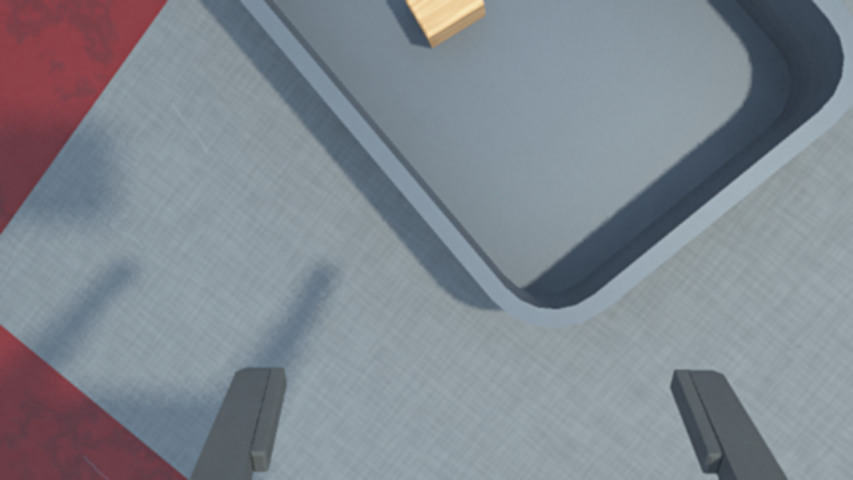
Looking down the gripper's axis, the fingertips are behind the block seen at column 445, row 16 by 0.235m.
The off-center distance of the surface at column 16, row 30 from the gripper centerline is 0.213m left.
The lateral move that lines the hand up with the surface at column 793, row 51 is 0.150m right.
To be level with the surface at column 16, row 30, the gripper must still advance 0.279m.
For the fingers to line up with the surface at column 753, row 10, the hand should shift 0.135m right.
